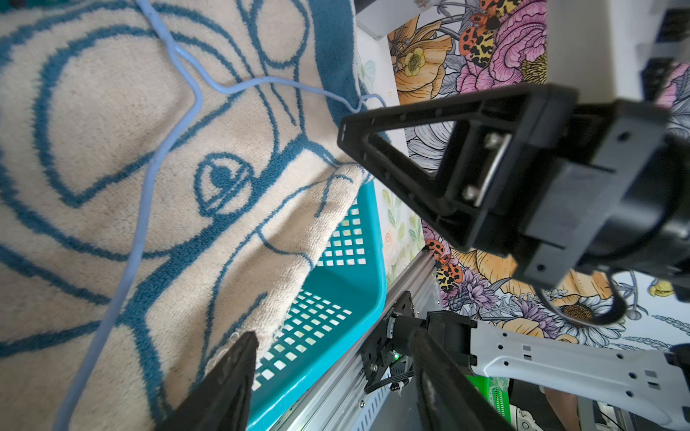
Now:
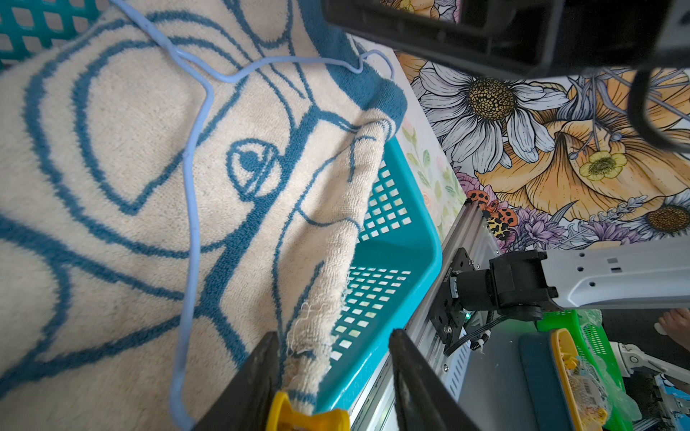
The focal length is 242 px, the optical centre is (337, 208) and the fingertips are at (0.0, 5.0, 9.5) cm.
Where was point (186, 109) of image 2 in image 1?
[168, 111]
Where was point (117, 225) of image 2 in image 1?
[53, 215]
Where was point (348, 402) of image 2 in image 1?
[260, 429]
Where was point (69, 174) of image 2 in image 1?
[12, 153]
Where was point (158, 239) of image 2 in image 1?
[96, 238]
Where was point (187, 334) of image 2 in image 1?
[101, 343]
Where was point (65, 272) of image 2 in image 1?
out of view
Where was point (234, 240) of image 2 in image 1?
[181, 252]
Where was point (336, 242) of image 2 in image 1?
[285, 276]
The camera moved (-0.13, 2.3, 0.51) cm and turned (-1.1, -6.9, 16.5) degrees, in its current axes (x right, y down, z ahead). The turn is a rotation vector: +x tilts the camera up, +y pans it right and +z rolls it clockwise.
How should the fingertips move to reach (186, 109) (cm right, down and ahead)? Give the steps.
Same point in image 1: (168, 111)
Lens distortion: small
Without the rotation = (168, 111) rotated by (1.1, 6.9, -16.5) degrees = (188, 158)
Shift in y = 158 − 109 = 49 px
Pixels from centre = 158 − 208 = -50 px
Depth = (focal length × move down − pixels from centre × move ahead) ÷ shift = (242 × 2.3 − (-50) × 0.51) ÷ 49 = (556.6 − (-25.5)) ÷ 49 = 582.1 ÷ 49 = 11.9 cm
Right of the camera ≈ -7.4 cm
Down from the camera ≈ -4.6 cm
From the fingertips = (right, down, depth) − fingertips = (-7.4, -4.6, 11.9) − (0.0, 5.0, 9.5) = (-7.4, -9.6, 2.4) cm
Would the fingertips close on that exact spot? no
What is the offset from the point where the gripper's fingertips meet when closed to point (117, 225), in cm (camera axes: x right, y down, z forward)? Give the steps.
Same point in image 1: (53, 215)
Lens distortion: small
Without the rotation = (53, 215) rotated by (1.1, 6.9, -16.5) degrees = (125, 277)
Shift in y = 277 − 225 = 52 px
Pixels from centre = 277 − 208 = 69 px
Depth = (focal length × move down − pixels from centre × move ahead) ÷ shift = (242 × 2.3 − 69 × 0.51) ÷ 52 = (556.6 − 35.19) ÷ 52 = 521.41 ÷ 52 = 10.0 cm
Right of the camera = (x − centre x) × depth ÷ focal length = (117 − 337) × 10.0 ÷ 242 = -9.1 cm
Down from the camera = (y − centre y) × depth ÷ focal length = (225 − 208) × 10.0 ÷ 242 = 0.7 cm
From the fingertips = (right, down, depth) − fingertips = (-9.1, 0.7, 10.0) − (0.0, 5.0, 9.5) = (-9.1, -4.3, 0.5) cm
Would the fingertips close on that exact spot? no
